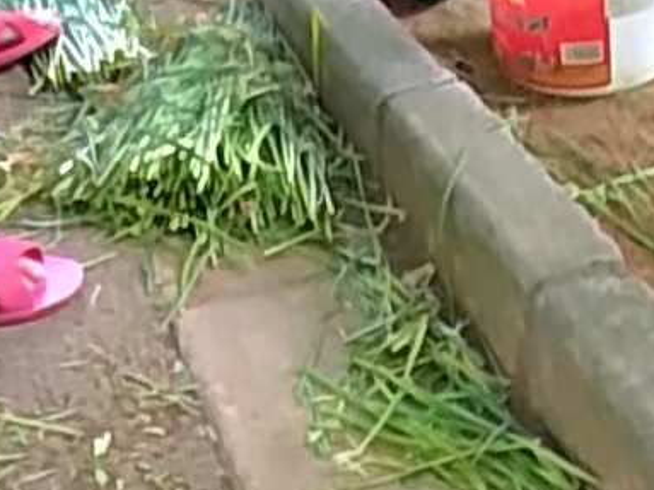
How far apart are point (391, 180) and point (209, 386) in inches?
12.19

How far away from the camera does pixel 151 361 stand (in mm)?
1090

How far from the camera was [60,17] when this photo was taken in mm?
1582

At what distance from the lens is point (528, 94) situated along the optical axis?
4.453ft

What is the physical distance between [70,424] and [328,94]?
54.3 cm

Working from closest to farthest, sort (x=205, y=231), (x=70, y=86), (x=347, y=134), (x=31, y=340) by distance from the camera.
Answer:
(x=31, y=340)
(x=205, y=231)
(x=347, y=134)
(x=70, y=86)

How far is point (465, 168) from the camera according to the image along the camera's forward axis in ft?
3.593

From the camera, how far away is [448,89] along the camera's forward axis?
4.062 ft

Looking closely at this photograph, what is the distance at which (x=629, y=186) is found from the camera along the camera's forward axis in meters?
1.206

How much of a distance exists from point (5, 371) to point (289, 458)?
0.275m

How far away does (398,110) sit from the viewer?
3.953ft

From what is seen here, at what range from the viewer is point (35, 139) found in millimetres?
1374

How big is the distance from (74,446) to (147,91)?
0.502 m

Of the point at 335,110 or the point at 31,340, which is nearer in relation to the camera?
the point at 31,340

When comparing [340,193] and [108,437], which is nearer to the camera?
[108,437]

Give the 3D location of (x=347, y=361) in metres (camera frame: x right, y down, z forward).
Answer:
(0.018, 0.102, 1.082)

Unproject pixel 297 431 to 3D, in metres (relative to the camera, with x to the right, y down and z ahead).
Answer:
(-0.024, 0.155, 1.024)

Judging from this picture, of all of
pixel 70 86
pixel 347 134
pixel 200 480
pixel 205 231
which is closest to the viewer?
pixel 200 480

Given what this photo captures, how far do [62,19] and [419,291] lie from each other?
2.299ft

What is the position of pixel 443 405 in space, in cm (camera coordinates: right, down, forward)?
(9.7, 13.4, 103.5)

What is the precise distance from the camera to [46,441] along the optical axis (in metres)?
1.007

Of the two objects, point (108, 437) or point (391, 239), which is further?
point (391, 239)

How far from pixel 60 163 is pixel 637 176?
59.6 centimetres
